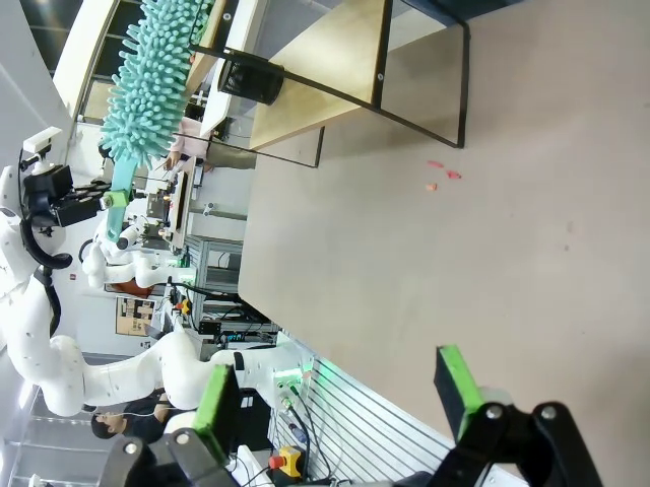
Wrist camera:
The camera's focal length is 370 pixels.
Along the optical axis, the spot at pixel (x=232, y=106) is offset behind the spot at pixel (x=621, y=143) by 1.368 m.
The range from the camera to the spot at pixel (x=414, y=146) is 0.537 m.
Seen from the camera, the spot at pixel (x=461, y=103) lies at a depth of 0.457 m.
